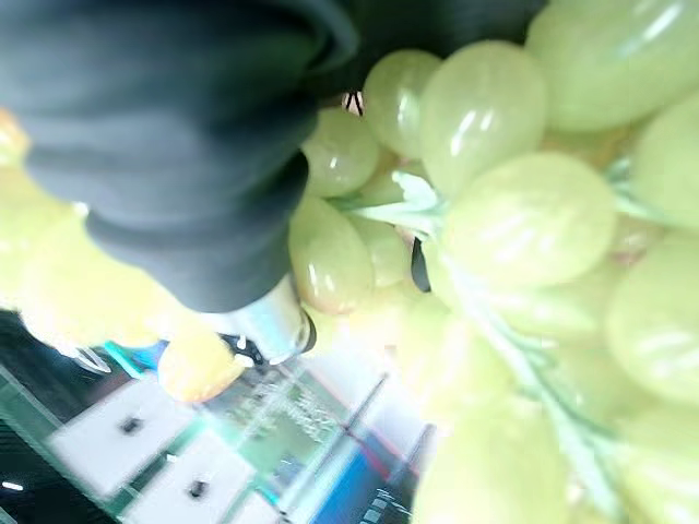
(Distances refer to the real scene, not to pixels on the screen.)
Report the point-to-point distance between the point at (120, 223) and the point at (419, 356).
2.9 inches
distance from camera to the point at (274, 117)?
2.1 inches
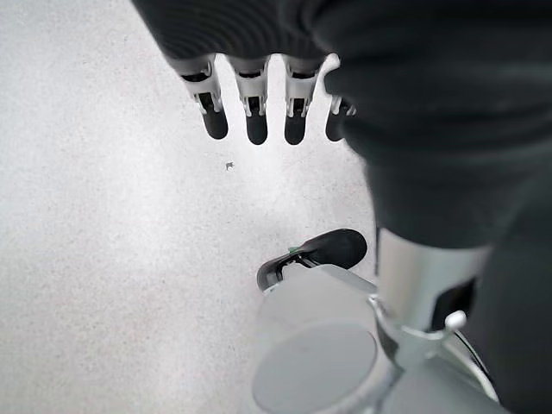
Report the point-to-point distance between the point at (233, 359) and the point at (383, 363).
16.6 inches
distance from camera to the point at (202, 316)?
18.7 inches
